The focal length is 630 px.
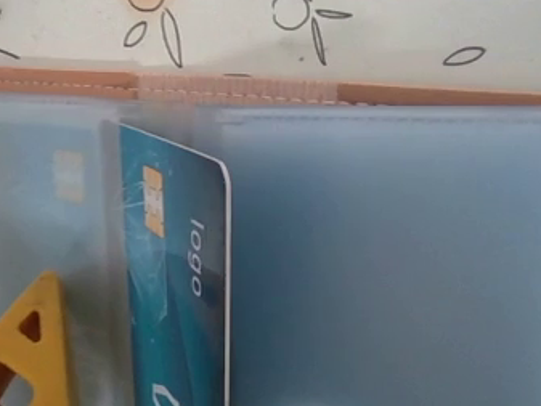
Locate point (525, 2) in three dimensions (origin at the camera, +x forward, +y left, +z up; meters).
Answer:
(0.090, -0.035, 0.027)

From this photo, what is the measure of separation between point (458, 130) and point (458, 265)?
1.9 centimetres

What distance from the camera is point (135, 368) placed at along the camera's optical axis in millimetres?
125

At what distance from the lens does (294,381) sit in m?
0.113

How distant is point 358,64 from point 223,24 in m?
0.027

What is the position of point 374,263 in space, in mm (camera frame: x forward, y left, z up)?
(99, -16, -9)

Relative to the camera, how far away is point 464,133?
3.48 inches

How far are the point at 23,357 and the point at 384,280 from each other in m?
0.067

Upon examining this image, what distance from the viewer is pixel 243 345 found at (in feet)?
0.385

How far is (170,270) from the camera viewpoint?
4.17 inches

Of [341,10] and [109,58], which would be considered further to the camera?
[109,58]

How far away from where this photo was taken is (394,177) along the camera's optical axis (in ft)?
0.311

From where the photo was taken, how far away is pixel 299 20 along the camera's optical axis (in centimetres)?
10.7

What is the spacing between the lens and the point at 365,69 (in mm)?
102

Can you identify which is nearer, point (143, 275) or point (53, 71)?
point (143, 275)

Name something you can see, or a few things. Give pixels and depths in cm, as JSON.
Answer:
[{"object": "card holder", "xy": [413, 316], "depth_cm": 9.8}]

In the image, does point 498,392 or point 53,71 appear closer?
point 498,392

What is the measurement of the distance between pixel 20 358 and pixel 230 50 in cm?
6.9
